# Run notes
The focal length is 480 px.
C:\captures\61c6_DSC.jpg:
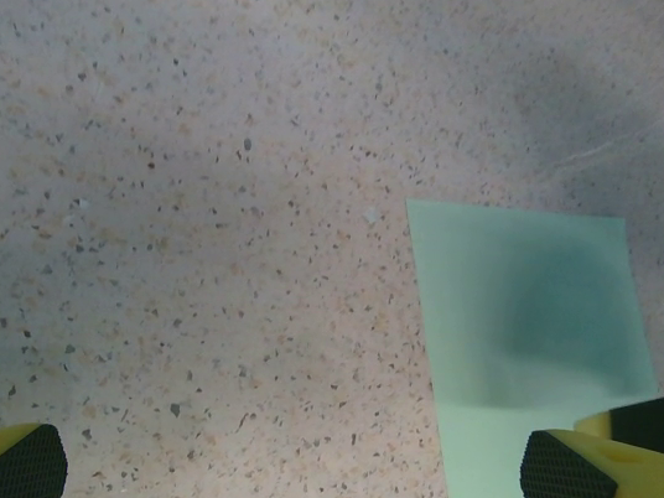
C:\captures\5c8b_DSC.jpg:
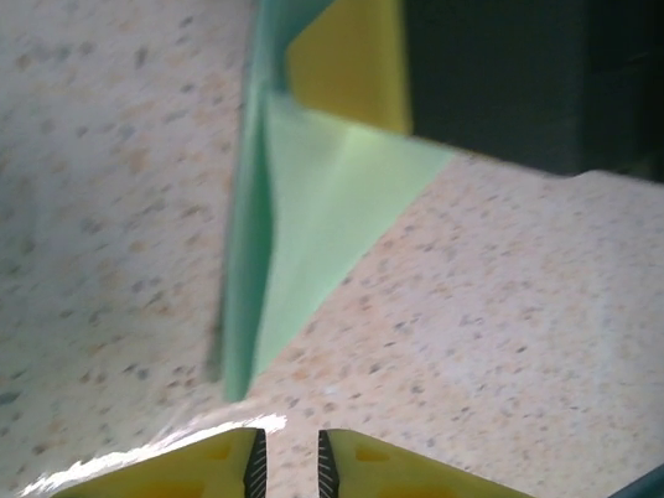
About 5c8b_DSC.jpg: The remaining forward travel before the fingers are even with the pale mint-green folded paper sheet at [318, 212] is 7.0 cm.
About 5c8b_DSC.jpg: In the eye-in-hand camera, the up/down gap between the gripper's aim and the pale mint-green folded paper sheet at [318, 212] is 2.3 cm up.
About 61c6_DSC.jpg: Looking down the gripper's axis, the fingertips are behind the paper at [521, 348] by 13.9 cm.
